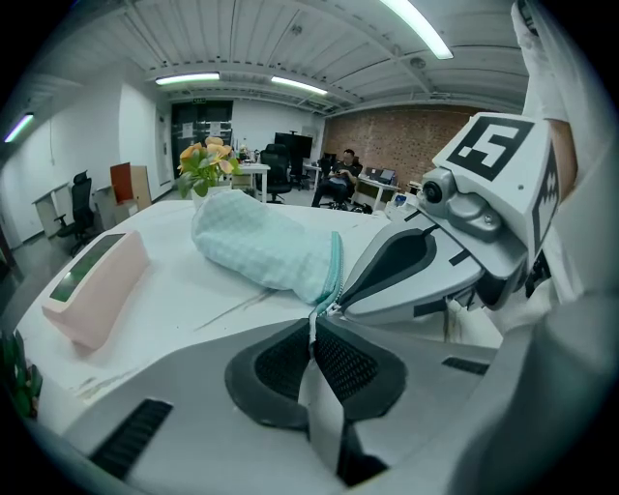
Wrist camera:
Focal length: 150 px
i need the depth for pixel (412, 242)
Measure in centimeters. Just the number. 11.2
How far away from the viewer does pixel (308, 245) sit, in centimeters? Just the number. 18.1
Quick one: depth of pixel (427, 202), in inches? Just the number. 3.8
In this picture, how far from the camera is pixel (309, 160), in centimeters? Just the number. 438.7
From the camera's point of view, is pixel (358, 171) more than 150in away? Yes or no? no
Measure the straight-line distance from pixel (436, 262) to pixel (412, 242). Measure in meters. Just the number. 0.035
